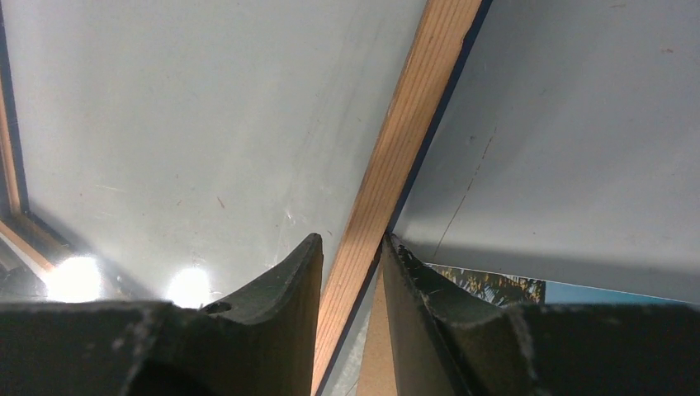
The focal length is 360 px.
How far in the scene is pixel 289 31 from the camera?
6.17 inches

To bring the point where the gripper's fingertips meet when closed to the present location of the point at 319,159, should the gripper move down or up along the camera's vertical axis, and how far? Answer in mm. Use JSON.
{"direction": "up", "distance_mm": 36}

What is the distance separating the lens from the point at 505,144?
13.1cm

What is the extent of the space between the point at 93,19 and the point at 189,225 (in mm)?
137

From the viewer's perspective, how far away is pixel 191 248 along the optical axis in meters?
0.234

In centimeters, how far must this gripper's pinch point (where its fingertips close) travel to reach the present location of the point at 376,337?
5.5

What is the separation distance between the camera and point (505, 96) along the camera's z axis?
0.126 m

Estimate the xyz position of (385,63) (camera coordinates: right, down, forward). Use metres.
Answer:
(0.013, -0.054, 0.142)

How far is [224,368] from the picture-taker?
1.77 inches

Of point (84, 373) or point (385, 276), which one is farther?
point (385, 276)

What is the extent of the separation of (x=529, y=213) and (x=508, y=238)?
1.3cm

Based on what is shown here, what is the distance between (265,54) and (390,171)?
0.284ft

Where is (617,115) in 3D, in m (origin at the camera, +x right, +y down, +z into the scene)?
(0.086, -0.027, 0.113)

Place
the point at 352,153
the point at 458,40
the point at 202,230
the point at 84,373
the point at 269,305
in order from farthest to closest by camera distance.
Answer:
the point at 202,230, the point at 352,153, the point at 458,40, the point at 269,305, the point at 84,373

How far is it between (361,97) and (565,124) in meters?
0.078

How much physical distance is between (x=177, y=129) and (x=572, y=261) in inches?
8.29

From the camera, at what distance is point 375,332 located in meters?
0.169

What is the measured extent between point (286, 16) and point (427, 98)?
0.264 feet

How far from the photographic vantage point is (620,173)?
0.386ft

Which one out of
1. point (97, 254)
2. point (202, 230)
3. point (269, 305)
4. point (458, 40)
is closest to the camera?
point (269, 305)

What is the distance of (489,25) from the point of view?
12.2cm

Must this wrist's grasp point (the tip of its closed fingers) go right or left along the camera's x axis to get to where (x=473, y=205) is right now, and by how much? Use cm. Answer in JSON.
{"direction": "right", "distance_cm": 4.9}

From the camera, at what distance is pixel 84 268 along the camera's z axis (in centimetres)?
30.0

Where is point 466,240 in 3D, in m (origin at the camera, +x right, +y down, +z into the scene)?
(0.048, 0.017, 0.148)

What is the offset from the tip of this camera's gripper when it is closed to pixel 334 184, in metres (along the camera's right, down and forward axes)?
(-0.008, -0.024, 0.020)

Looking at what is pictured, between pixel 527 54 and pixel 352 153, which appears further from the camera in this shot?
pixel 352 153

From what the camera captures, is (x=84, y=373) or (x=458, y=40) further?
(x=458, y=40)
